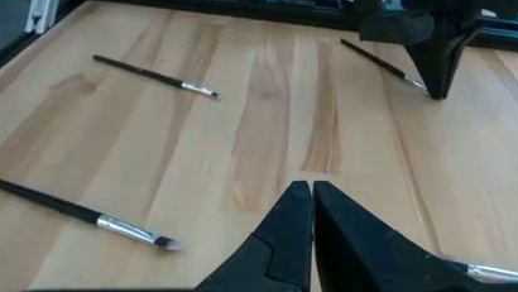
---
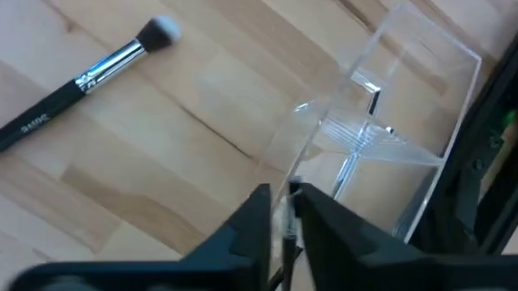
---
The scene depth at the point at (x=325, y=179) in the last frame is 22.0 cm.
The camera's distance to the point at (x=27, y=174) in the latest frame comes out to 18.7 cm.
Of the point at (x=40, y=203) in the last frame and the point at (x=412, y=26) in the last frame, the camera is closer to the point at (x=40, y=203) in the last frame.
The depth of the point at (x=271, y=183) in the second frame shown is 21.4 cm.
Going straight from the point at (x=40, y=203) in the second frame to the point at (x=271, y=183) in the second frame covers 15.1 cm.
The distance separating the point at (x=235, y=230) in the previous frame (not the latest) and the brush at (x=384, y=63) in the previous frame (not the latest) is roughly 28.5 cm.
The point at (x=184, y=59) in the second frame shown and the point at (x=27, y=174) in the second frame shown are 12.4 cm apart.
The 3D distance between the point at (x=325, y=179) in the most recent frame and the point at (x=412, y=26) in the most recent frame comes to 13.9 cm.
